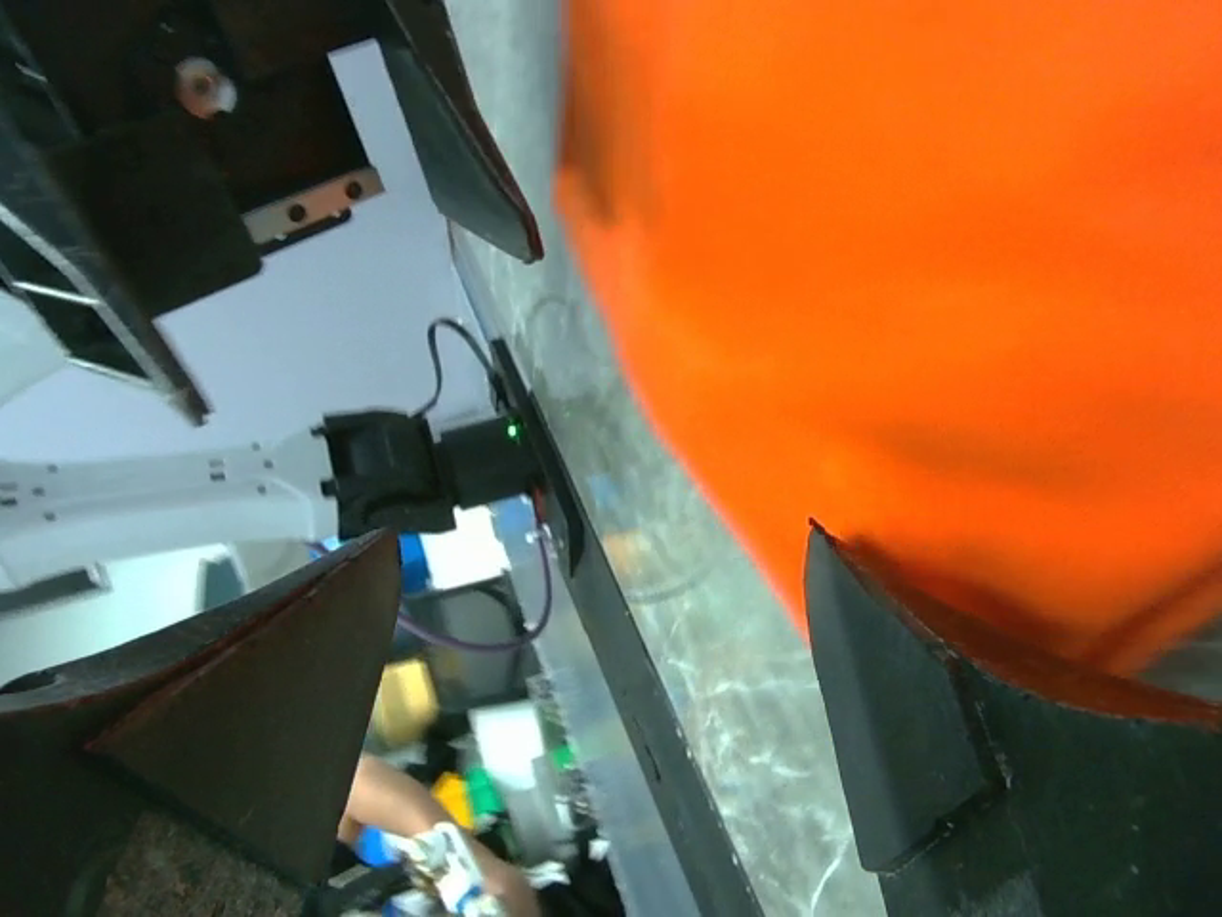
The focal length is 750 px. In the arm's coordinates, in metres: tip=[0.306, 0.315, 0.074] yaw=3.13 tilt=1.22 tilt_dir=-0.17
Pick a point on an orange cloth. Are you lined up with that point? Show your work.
Orange cloth: at (898, 243)
Spot straight below the gripper: (853, 478)
Error right in the picture ≈ -0.007 m (as if seen from straight overhead; perspective puts the point's pixel right of the landing spot)
Error up in the picture ≈ 0.052 m
Picture right, in the arm's axes = (cos(yaw), sin(yaw)) = (cos(3.13), sin(3.13)) = (-1.000, 0.012)
Picture up, in the arm's axes = (-sin(yaw), cos(yaw)) = (-0.012, -1.000)
Move = error right × picture right + error up × picture up = -0.007 × (-1.000, 0.012) + 0.052 × (-0.012, -1.000) = (0.006, -0.052) m
Target = tip + move = (0.306, 0.315) + (0.006, -0.052) = (0.312, 0.263) m
Distance to move = √(0.006² + (-0.052)²) = 0.052 m
Lined up (within 0.02 m)? 0.052 ≥ 0.02, so no
